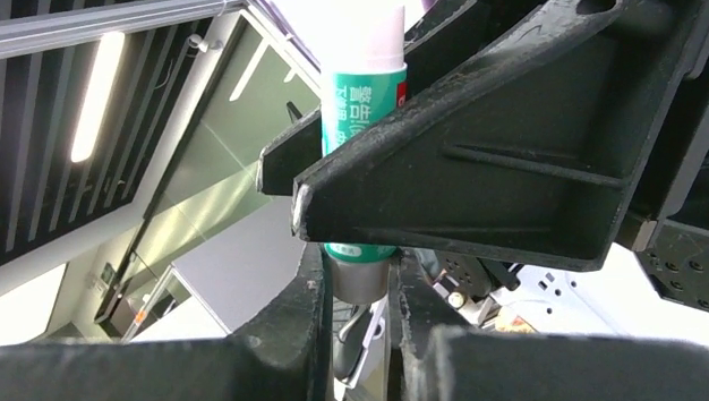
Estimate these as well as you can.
Of the surface at (706,340) and the surface at (661,73), the one nearer the lens is the surface at (661,73).
Relative to the camera, the surface at (163,241) sits at a depth of 4488 millimeters.
The direct distance between the surface at (159,177) and the surface at (661,73) works out to 4219 millimeters.
Of the surface at (359,225) and the surface at (159,177), the camera is farther from the surface at (159,177).
